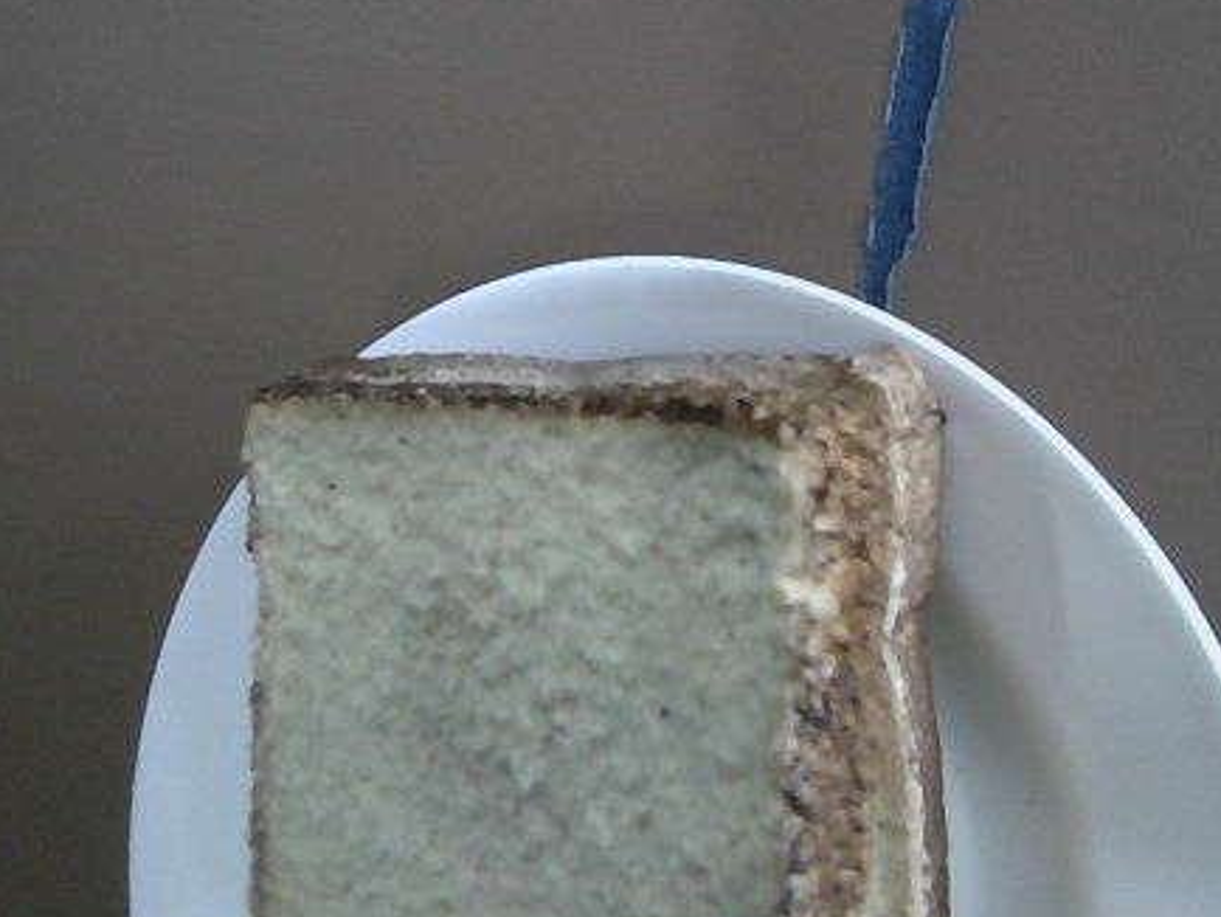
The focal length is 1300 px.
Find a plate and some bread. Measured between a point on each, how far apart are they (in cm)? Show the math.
Plate: at (1123, 845), depth ≈ 18.1 cm
Bread: at (592, 710), depth ≈ 15.8 cm
Gap in the image plane ≈ 7.7 cm
Depth gap = 18.1 − 15.8 = 2.3 cm
Straight-line distance = √(gap in the image plane² + depth gap²) = √(7.7² + 2.3²) = 8.0 cm
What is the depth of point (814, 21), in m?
0.242
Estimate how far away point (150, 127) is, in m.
0.317
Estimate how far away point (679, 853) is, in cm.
15.4
